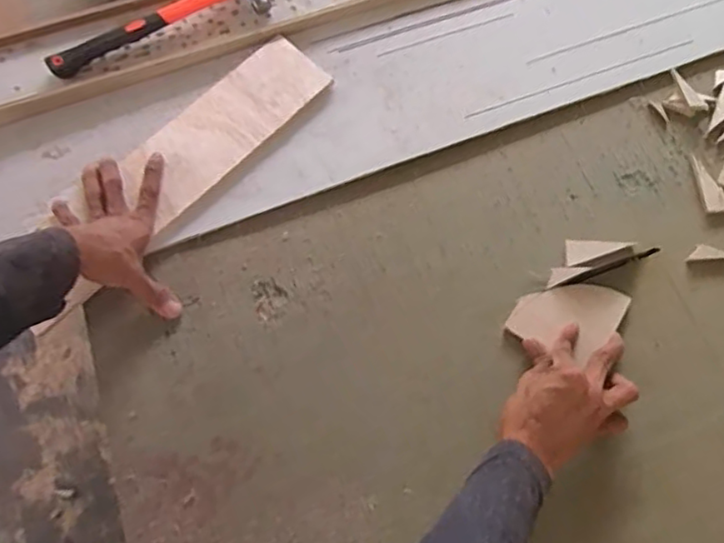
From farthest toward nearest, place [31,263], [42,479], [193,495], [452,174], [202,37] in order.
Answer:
1. [42,479]
2. [202,37]
3. [452,174]
4. [193,495]
5. [31,263]

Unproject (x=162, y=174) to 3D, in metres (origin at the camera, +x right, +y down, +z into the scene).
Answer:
(-0.216, -0.110, 0.709)

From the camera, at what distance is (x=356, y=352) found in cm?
64.8

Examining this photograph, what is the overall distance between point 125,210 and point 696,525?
655 millimetres

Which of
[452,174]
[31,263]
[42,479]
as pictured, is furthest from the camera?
[42,479]

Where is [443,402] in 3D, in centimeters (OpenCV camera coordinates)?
(8.5, 13.0, 62.5)

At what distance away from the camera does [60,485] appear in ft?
4.64

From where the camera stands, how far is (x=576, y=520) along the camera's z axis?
583 millimetres

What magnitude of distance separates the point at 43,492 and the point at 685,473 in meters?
1.29

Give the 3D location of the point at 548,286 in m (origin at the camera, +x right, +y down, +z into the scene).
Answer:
(0.201, 0.016, 0.639)

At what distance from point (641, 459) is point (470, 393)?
17.9cm

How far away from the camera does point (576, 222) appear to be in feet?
2.17

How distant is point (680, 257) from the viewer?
0.64 metres

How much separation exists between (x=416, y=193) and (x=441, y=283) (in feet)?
0.36

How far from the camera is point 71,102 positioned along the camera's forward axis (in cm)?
75.9

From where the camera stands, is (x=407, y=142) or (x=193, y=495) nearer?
(x=193, y=495)

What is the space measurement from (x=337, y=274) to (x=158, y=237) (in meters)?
0.20

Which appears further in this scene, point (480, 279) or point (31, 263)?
point (480, 279)

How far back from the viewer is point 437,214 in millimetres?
680

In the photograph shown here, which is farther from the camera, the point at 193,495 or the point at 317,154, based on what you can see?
the point at 317,154

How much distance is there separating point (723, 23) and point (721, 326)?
39.1 centimetres

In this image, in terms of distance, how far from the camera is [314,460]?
625mm

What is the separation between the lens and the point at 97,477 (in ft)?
4.66
